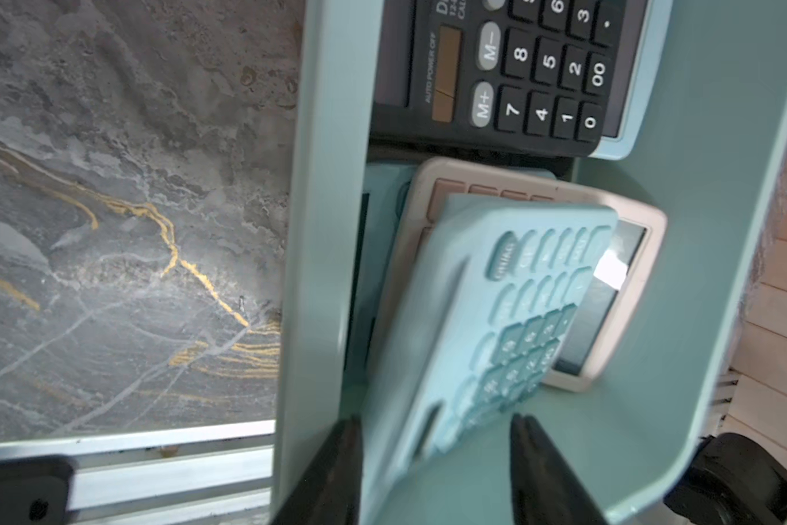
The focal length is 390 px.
**Compute the distance along the gripper's forward axis from the finger tips to the black calculator. Give it in cm. Spell it out.**
eleven centimetres

**How far does the black calculator sit to either side of the jaws, in cm? Spell it out.**
right by three centimetres

